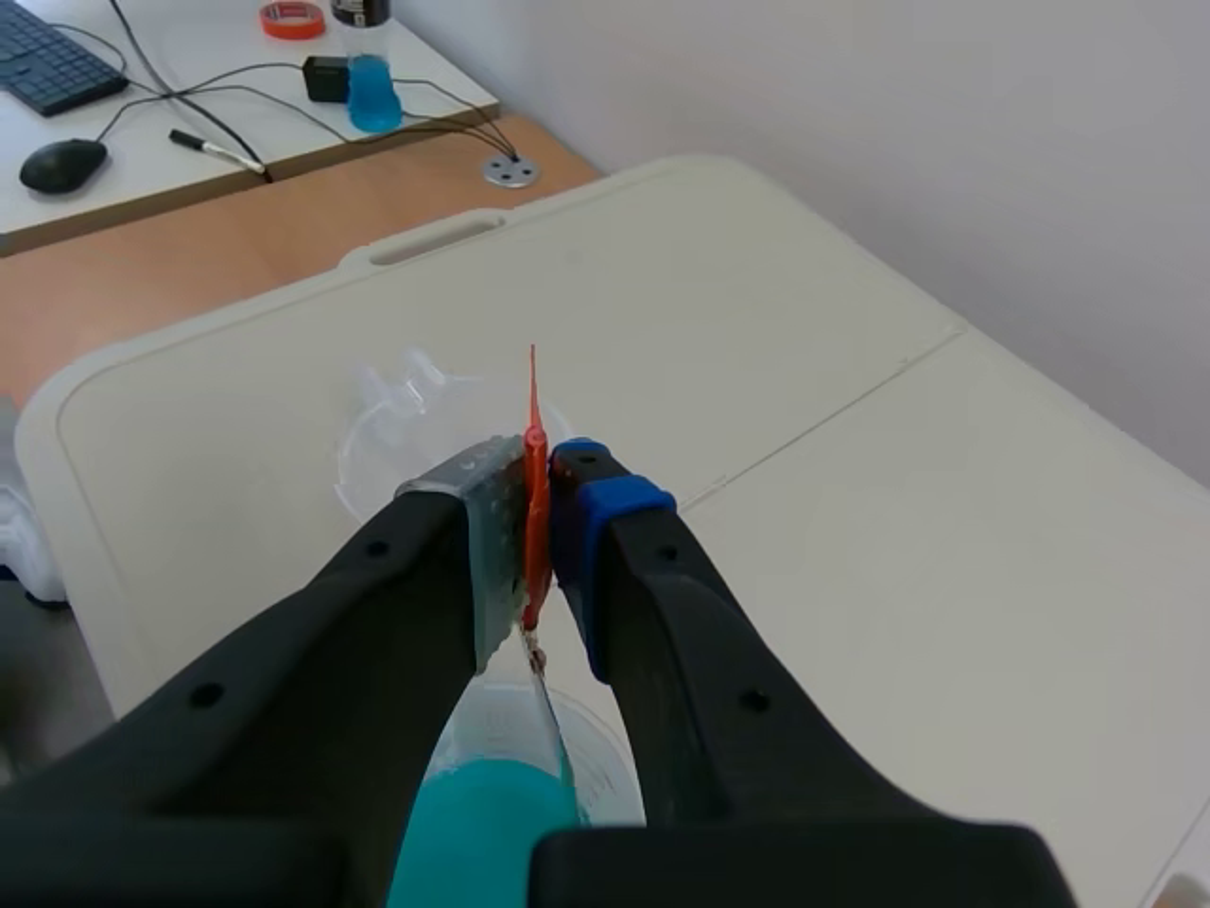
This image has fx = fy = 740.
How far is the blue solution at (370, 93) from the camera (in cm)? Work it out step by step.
Real size ≈ 6.2 cm
Edges: (348, 93), (396, 93)
Size in pixels = 396 - 348 = 48 px
Distance = focal length * real size / size in pixels = 740 * 6.2 / 48 = 95.6 cm
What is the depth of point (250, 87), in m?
1.028
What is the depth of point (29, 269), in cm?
77.1
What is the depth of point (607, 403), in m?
0.442
